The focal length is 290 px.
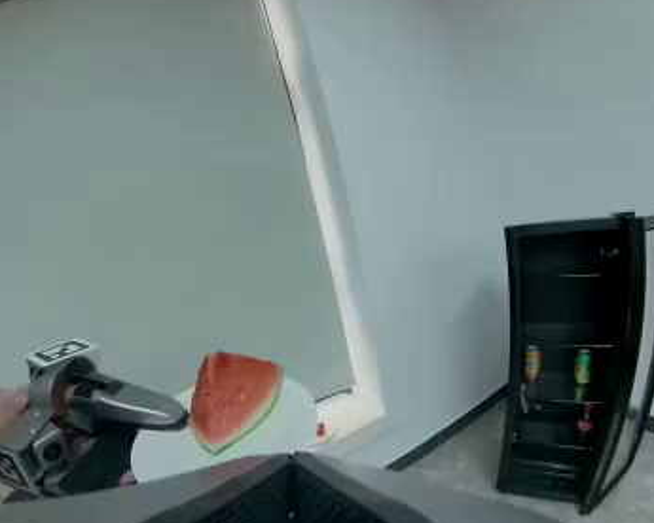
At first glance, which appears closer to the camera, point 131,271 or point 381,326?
point 131,271

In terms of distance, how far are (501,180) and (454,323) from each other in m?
0.789

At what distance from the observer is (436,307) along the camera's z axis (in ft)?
3.869

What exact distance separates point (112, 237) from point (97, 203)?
124 mm

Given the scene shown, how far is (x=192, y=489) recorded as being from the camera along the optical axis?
0.196 feet

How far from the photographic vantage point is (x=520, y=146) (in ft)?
4.140

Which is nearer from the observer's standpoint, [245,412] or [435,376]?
[245,412]

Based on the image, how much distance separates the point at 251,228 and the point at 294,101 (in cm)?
54.3

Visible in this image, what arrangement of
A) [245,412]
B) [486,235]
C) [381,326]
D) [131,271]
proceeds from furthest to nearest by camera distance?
[486,235], [381,326], [131,271], [245,412]

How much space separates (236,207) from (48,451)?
36.38 inches

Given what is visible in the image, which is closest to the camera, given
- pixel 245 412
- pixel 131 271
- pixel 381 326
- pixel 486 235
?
pixel 245 412

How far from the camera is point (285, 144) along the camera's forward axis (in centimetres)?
108.0

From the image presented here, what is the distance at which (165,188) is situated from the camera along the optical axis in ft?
2.876

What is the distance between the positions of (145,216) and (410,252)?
95.6cm

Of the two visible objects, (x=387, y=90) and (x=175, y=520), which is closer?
(x=175, y=520)

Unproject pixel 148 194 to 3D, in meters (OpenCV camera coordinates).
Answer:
(-0.574, -0.240, 0.848)

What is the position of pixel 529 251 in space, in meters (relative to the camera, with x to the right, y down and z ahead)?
(0.660, -0.055, 0.853)

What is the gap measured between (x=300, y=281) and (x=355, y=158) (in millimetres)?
488

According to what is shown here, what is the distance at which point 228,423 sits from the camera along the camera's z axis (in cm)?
18.0

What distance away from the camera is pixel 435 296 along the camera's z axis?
117.4 centimetres

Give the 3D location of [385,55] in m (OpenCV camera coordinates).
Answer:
(0.253, -0.873, 1.121)

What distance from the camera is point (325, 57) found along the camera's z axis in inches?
38.86

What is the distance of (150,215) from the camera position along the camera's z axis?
84.9 cm
